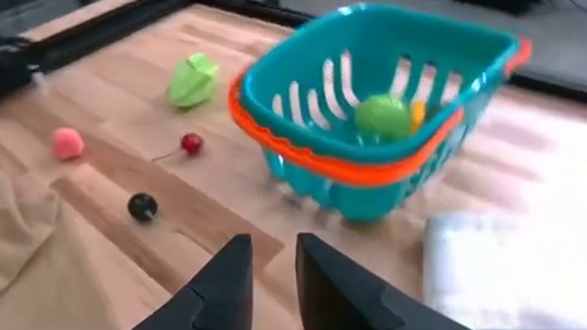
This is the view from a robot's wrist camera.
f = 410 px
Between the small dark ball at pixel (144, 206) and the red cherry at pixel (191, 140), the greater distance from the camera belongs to the red cherry.
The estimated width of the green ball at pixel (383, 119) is 49 mm.
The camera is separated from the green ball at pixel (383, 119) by 373 mm.
